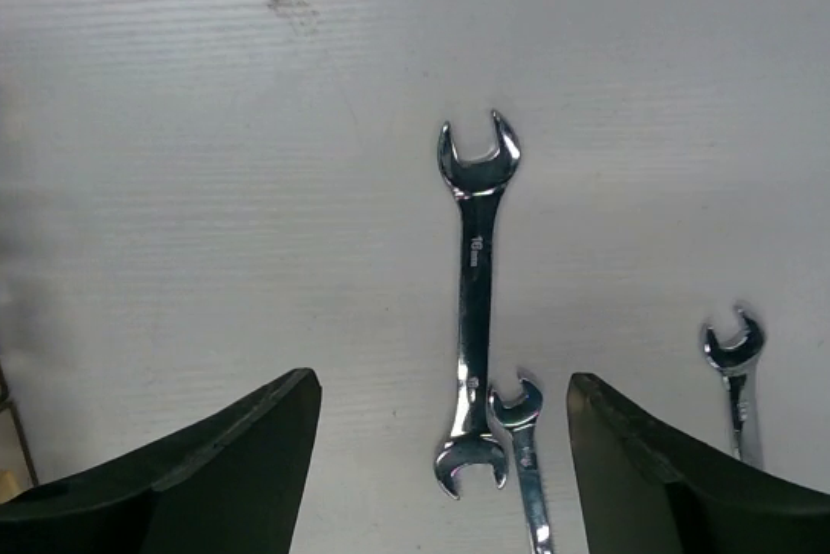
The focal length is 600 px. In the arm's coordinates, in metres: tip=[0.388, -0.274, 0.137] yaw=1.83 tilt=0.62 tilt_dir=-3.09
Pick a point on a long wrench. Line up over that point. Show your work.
Long wrench: pixel (473, 299)
Spot straight below the gripper: (414, 285)
Gap right in the picture ≈ 0.024 m
Gap up in the picture ≈ -0.006 m
Picture right, in the arm's axes = (cos(yaw), sin(yaw)) = (cos(1.83), sin(1.83)) = (-0.256, 0.967)
Picture up, in the arm's axes = (-sin(yaw), cos(yaw)) = (-0.967, -0.256)
Move = gap right · picture right + gap up · picture up = 0.024 · (-0.256, 0.967) + (-0.006) · (-0.967, -0.256) = (0.000, 0.025) m
Target = tip + move = (0.388, -0.274) + (0.000, 0.025) = (0.388, -0.249) m
Distance to move = √(0.000² + 0.025²) = 0.025 m
Lined up before the move (within 0.02 m)? 0.025 ≥ 0.02, so no
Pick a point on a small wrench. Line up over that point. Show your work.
Small wrench: pixel (531, 498)
Spot straight below the gripper: (414, 285)
Gap right in the picture ≈ 0.054 m
Gap up in the picture ≈ -0.107 m
Picture right, in the arm's axes = (cos(yaw), sin(yaw)) = (cos(1.83), sin(1.83)) = (-0.256, 0.967)
Picture up, in the arm's axes = (-sin(yaw), cos(yaw)) = (-0.967, -0.256)
Move = gap right · picture right + gap up · picture up = 0.054 · (-0.256, 0.967) + (-0.107) · (-0.967, -0.256) = (0.090, 0.080) m
Target = tip + move = (0.388, -0.274) + (0.090, 0.080) = (0.478, -0.194) m
Distance to move = √(0.090² + 0.080²) = 0.120 m
Lined up before the move (within 0.02 m)? 0.120 ≥ 0.02, so no
